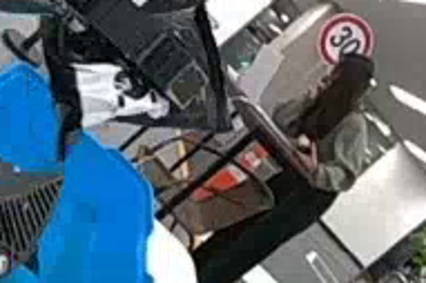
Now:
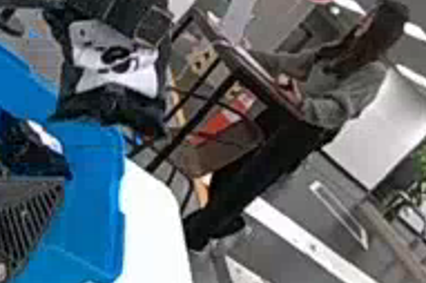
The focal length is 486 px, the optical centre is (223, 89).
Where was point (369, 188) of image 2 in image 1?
[364, 265]
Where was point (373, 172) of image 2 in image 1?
[372, 249]
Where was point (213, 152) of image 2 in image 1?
[216, 210]
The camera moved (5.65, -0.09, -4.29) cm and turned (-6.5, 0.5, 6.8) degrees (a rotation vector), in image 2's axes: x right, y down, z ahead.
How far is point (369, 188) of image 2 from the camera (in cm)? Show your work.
Match in image 1: (364, 265)
Lens distortion: small
With the camera's turn undone = (364, 265) rotated by (6.5, -0.5, -6.8) degrees = (371, 188)
Parallax in x = 371 - 369 = 2 px, too small to triangulate
Depth by eye ≈ 799.5 cm
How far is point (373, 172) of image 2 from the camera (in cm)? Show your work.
Match in image 1: (372, 249)
Lens distortion: small
With the camera's turn undone = (372, 249) rotated by (6.5, -0.5, -6.8) degrees = (377, 172)
Parallax in x = 377 - 373 = 4 px, too small to triangulate
Depth by eye ≈ 799.0 cm
